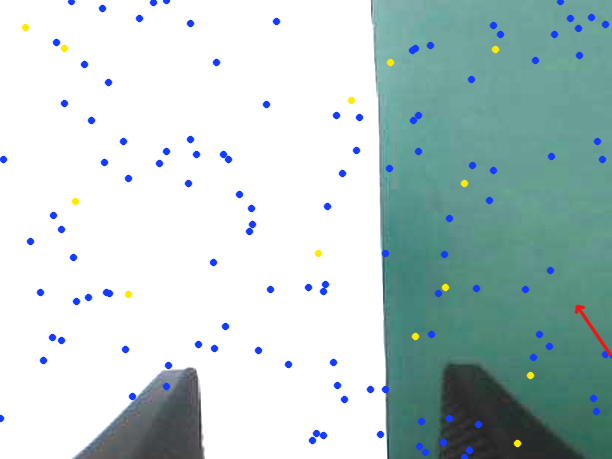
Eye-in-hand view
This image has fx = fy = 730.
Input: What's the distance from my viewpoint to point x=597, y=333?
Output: About 253 millimetres.
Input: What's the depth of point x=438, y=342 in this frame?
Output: About 254 millimetres.
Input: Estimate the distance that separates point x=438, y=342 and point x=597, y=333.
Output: About 54 millimetres.
